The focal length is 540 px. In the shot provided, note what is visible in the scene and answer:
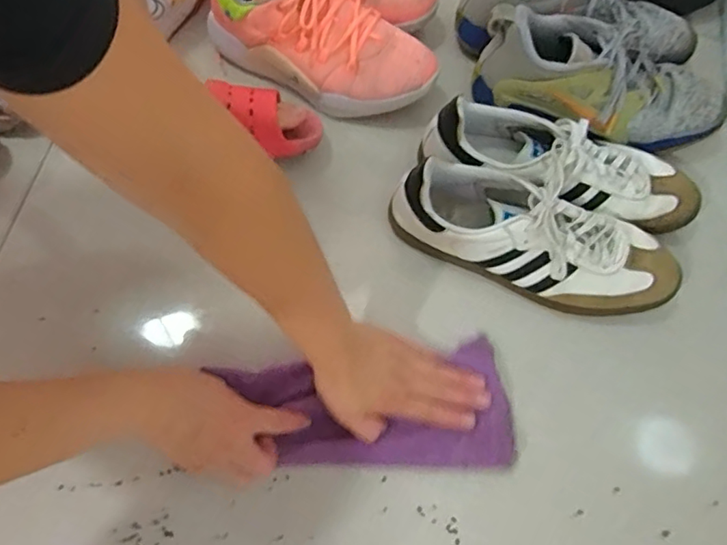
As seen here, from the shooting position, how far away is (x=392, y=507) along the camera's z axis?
510 mm

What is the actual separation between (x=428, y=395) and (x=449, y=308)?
4.61 inches

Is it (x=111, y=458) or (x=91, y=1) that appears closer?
(x=91, y=1)

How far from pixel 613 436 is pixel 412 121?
1.369ft

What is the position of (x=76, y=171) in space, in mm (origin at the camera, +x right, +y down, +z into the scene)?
(-341, -119, 624)

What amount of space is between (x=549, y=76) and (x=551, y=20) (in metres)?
0.077

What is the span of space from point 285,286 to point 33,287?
348 millimetres

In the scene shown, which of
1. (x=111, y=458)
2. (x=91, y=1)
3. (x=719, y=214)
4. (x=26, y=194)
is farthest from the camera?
(x=719, y=214)

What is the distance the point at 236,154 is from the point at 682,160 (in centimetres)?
63.0

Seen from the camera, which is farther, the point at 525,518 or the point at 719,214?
the point at 719,214

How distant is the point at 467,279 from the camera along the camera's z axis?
2.044ft

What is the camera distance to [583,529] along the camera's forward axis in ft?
1.727

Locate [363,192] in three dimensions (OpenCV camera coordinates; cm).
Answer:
(-0.1, -9.5, 64.3)

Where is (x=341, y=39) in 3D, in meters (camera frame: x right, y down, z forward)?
(-0.027, -0.280, 0.651)

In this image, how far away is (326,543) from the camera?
494 mm

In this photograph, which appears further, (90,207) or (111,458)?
(90,207)

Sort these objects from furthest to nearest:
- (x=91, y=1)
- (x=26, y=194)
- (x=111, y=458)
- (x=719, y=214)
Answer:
(x=719, y=214)
(x=26, y=194)
(x=111, y=458)
(x=91, y=1)

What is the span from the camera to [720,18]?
2.746 ft

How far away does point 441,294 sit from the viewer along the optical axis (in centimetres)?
61.7

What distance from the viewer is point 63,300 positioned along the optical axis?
567 millimetres

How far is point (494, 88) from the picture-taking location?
0.662m

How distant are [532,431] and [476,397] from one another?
77 mm

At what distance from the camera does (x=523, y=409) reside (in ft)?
1.891
